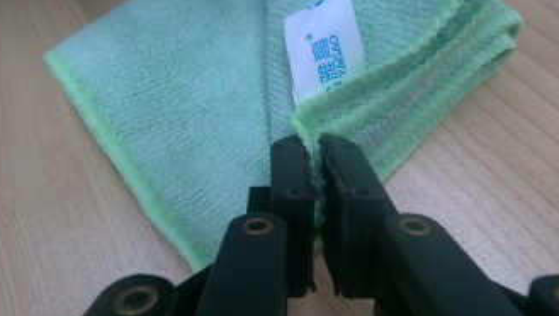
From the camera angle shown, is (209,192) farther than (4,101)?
No

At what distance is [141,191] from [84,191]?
27 mm

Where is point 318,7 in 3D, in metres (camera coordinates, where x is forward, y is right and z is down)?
(0.109, 0.012, -0.045)

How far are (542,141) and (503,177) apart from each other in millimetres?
17

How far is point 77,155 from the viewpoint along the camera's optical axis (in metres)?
0.14

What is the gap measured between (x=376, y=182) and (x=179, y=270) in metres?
0.07

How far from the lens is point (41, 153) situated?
0.475 feet

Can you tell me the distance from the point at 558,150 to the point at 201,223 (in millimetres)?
109

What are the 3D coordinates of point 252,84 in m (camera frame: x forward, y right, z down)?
(0.121, -0.009, -0.024)

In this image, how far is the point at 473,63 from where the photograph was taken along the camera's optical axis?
100 mm

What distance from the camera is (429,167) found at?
115 mm

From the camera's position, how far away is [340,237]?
0.08 m

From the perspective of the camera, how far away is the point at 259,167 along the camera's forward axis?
4.03 inches

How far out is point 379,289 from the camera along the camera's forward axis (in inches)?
2.91

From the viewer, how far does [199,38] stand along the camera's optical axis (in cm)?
14.3

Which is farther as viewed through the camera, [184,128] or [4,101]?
[4,101]

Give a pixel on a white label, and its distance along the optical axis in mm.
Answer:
[325,45], 104 mm
